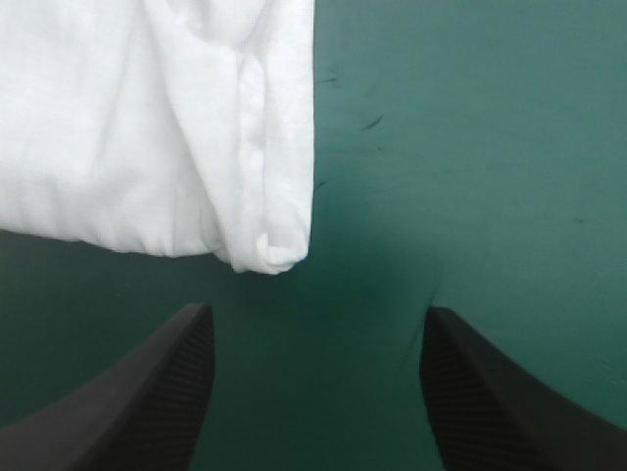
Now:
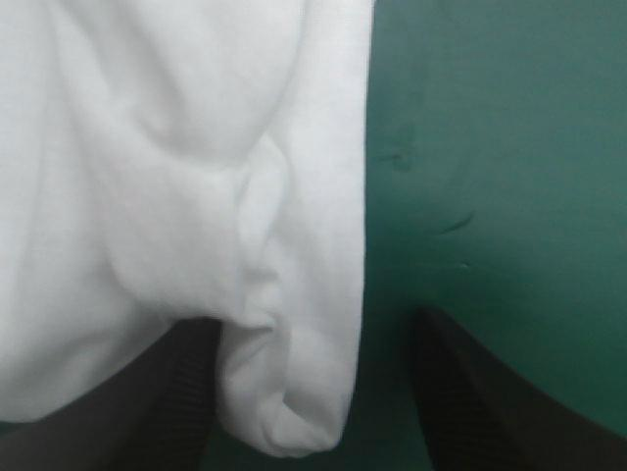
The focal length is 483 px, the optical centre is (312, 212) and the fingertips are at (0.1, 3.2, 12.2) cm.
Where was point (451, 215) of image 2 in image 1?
[368, 116]
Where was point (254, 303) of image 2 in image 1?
[248, 159]
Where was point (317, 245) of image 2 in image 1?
[284, 128]
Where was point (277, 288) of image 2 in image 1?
[262, 156]
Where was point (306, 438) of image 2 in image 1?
[288, 256]
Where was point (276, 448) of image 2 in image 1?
[272, 267]
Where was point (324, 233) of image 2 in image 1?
[289, 120]
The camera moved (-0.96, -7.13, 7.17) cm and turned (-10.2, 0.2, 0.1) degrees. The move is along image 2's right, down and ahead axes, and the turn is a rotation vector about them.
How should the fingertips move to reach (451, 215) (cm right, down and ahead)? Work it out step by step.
Match in image 1: (368, 116)
Lens distortion: small
Corrected for the turn = (368, 116) rotated by (10.2, -0.2, -0.1) degrees = (369, 22)
Disparity in y = 22 - 215 = -193 px
Pixels from centre = 22 - 212 = -190 px
Depth = (focal length × move down - pixels from centre × move ahead) / disparity = (483 × (-7.13) - (-190) × 7.17) / (-193) = (-3443.79 - (-1362.3)) / (-193) = -2081.49 / (-193) = 10.8 cm
Right of the camera = (x - centre x) × depth / focal length = (451 - 312) × 10.8 / 483 = 3.1 cm
Down from the camera = (y - centre y) × depth / focal length = (215 - 212) × 10.8 / 483 = 0.1 cm
From the fingertips = (right, down, depth) - fingertips = (3.1, 0.1, 10.8) - (0.1, 3.2, 12.2) = (3.0, -3.1, -1.4) cm
Is that point where the fingertips would close? no
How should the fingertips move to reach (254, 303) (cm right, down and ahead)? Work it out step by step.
Match in image 1: (248, 159)
Lens distortion: small
Corrected for the turn = (248, 159) rotated by (10.2, -0.2, -0.1) degrees = (244, 69)
Disparity in y = 69 - 303 = -234 px
Pixels from centre = 69 - 212 = -143 px
Depth = (focal length × move down - pixels from centre × move ahead) / disparity = (483 × (-7.13) - (-143) × 7.17) / (-234) = (-3443.79 - (-1025.31)) / (-234) = -2418.48 / (-234) = 10.3 cm
Right of the camera = (x - centre x) × depth / focal length = (254 - 312) × 10.3 / 483 = -1.2 cm
Down from the camera = (y - centre y) × depth / focal length = (303 - 212) × 10.3 / 483 = 1.9 cm
From the fingertips = (right, down, depth) - fingertips = (-1.2, 1.9, 10.3) - (0.1, 3.2, 12.2) = (-1.3, -1.3, -1.9) cm
Is that point where the fingertips would close? no
